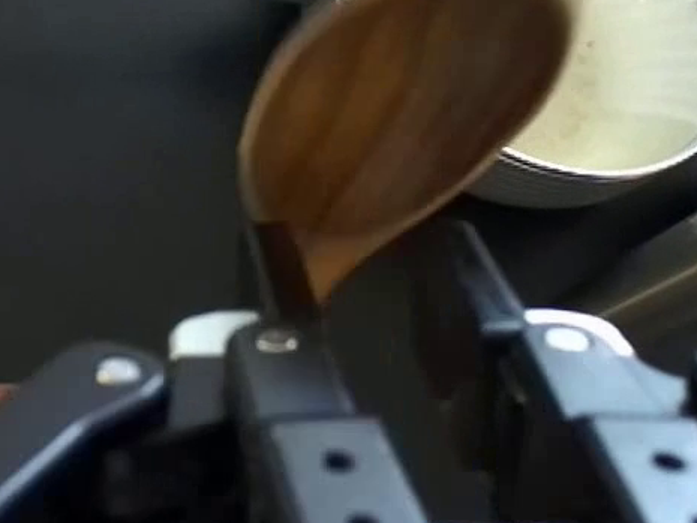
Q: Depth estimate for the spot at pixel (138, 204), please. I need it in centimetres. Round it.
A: 57 centimeters
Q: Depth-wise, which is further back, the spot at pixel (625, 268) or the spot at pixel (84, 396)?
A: The spot at pixel (625, 268)
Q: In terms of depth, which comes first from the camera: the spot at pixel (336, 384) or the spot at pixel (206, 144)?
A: The spot at pixel (336, 384)
